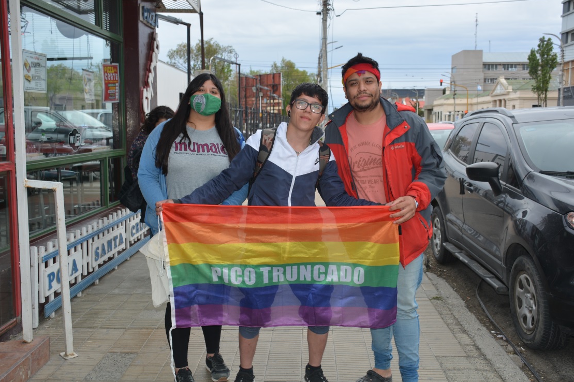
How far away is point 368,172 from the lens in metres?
3.55

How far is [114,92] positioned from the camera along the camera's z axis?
771 cm

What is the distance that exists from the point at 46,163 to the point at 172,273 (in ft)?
9.50

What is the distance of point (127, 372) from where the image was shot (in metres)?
3.91

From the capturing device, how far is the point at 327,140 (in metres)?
3.65

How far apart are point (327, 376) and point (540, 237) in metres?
1.97

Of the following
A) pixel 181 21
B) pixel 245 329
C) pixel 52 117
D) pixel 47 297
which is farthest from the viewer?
pixel 181 21

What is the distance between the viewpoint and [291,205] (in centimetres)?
347

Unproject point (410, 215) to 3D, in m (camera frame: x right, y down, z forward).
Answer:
(0.76, 0.15, 3.34)

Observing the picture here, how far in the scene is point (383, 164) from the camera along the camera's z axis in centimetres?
347

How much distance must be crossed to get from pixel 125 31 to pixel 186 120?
16.3ft

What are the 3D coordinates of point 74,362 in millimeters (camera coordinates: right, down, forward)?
(-1587, 1276, 4070)

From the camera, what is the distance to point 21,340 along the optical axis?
402 cm

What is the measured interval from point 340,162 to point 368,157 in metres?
0.19

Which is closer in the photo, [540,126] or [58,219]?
[58,219]

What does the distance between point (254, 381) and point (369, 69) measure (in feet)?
7.37

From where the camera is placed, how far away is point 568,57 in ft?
231

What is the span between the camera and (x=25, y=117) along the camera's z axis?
5.47 m

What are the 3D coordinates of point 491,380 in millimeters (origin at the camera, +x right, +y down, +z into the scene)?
(1456, 1351, 3875)

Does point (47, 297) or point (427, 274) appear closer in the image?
point (47, 297)

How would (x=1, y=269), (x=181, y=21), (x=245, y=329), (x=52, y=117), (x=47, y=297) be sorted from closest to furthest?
(x=245, y=329), (x=1, y=269), (x=47, y=297), (x=52, y=117), (x=181, y=21)

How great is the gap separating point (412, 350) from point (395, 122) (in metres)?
1.46

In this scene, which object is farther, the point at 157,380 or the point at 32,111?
the point at 32,111
